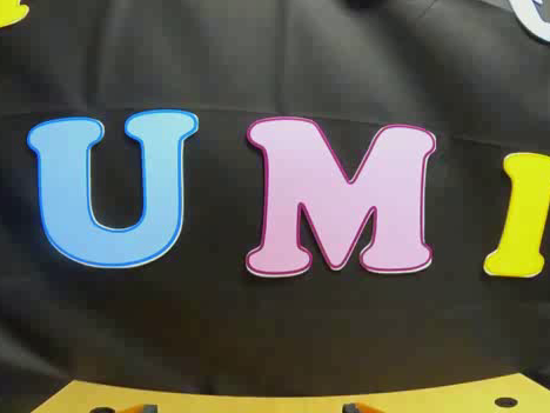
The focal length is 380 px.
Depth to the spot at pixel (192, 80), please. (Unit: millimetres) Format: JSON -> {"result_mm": 654}
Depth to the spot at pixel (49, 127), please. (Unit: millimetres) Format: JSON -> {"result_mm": 611}
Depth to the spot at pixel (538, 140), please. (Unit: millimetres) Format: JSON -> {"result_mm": 689}
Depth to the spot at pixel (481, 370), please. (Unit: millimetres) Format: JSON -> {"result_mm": 682}
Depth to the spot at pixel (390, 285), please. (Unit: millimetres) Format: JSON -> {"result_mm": 687}
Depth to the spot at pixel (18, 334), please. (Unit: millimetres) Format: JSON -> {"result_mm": 603}
